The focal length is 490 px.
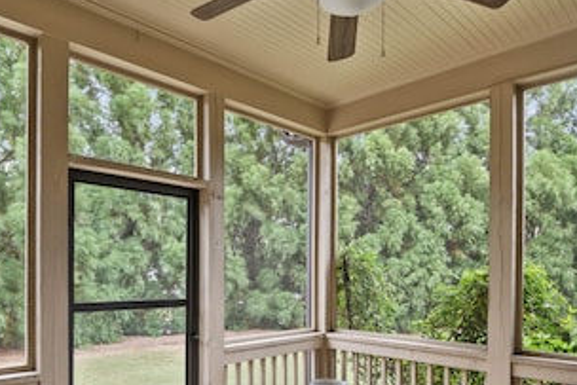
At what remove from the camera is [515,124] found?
11.0ft

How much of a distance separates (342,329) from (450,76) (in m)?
2.14

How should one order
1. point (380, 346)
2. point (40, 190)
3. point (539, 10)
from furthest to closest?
point (380, 346) → point (539, 10) → point (40, 190)

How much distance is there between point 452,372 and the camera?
11.3 feet

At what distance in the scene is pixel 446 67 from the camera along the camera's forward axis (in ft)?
12.1

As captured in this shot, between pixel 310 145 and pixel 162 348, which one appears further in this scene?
pixel 310 145

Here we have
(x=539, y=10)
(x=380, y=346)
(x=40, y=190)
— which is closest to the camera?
(x=40, y=190)

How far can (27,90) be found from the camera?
8.52 feet

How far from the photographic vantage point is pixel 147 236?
307 cm

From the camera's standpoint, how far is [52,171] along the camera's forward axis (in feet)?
8.30

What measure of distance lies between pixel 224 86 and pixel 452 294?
220 cm

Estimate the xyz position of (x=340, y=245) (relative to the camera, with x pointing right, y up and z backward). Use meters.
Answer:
(0.44, -0.49, -4.26)

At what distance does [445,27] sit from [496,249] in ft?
4.61

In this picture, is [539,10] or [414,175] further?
[414,175]

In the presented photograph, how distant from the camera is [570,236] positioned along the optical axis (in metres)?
3.10

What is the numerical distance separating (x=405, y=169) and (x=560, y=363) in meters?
1.76

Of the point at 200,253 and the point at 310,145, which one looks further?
the point at 310,145

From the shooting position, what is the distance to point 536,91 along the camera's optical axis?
3.40 m

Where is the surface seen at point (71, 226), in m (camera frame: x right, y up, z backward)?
(-1.23, -0.20, -2.69)

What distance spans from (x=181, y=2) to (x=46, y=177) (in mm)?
1208

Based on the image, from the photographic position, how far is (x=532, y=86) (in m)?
3.41

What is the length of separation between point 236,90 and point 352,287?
1872 mm

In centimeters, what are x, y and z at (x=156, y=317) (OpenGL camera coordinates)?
(-86, -82, -302)
